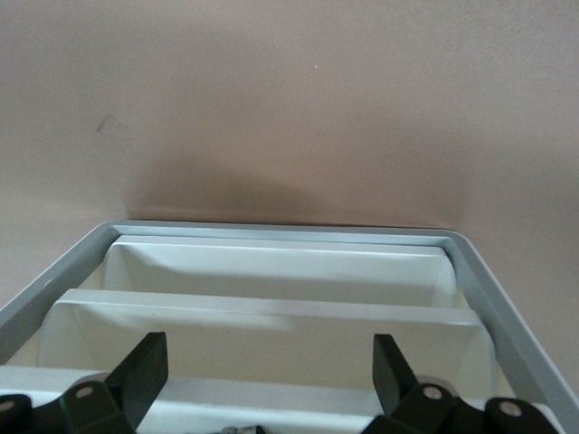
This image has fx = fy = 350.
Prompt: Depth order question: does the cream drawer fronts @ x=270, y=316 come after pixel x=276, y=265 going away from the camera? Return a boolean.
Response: False

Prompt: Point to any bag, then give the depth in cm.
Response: Bag not found.

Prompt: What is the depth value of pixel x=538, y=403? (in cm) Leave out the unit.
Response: 14

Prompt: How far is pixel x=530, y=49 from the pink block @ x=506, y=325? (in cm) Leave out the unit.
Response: Pink block not visible.

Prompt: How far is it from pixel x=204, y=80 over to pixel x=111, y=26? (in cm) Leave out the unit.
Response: 6

